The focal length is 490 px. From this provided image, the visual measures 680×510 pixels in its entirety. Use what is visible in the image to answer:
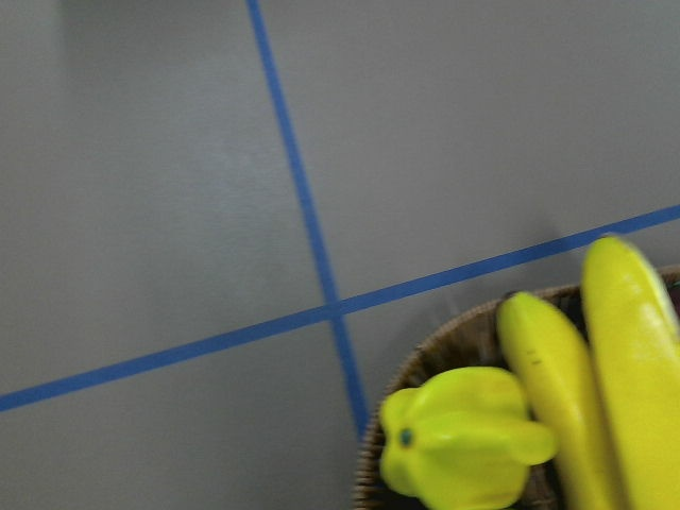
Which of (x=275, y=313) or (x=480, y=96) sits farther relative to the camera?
(x=480, y=96)

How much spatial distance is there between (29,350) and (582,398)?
0.322 meters

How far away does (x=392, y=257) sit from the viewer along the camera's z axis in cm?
34.7

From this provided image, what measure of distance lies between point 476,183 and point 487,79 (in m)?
0.104

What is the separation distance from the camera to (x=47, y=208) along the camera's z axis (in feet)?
1.150

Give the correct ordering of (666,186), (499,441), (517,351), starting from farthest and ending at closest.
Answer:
(666,186), (517,351), (499,441)

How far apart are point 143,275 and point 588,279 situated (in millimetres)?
274

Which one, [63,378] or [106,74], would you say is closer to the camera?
[63,378]

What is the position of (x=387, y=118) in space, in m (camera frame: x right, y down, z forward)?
(0.038, -0.108, 0.393)

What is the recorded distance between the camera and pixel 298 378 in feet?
1.022

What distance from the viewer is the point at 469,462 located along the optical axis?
0.215 metres

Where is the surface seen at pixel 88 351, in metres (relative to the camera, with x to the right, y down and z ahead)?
(-0.161, 0.063, 0.313)

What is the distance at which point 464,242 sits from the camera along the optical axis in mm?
354

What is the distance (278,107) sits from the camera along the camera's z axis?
15.47 inches

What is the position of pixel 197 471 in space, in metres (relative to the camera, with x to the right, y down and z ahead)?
(-0.084, 0.129, 0.289)

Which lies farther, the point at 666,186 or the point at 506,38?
the point at 506,38

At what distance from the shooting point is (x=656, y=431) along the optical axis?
0.210 meters

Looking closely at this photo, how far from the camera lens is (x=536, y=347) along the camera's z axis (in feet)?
0.796

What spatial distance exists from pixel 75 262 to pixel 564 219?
0.351 metres

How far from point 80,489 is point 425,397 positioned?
0.685 ft

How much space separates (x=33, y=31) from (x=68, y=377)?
303mm

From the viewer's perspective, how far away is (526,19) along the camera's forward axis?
442 millimetres

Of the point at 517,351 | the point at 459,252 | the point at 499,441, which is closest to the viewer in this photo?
the point at 499,441
